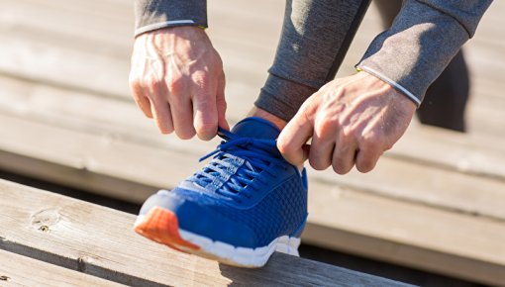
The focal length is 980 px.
**From where this photo was taken, how far away is the white rubber sole located at (235,251)? Measure in cm. Format: JSON**
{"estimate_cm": 102.1}

**In three-dimensional space, how far apart are the wood knot located at (46,219) and the blue sneaker located at (234,203)? Measure in cm. Format: JSON**
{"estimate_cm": 23.9}

**What's the depth of the blue sneaker located at (234,203) in this frame? Measure in cm. Format: JSON**
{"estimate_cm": 105.8}

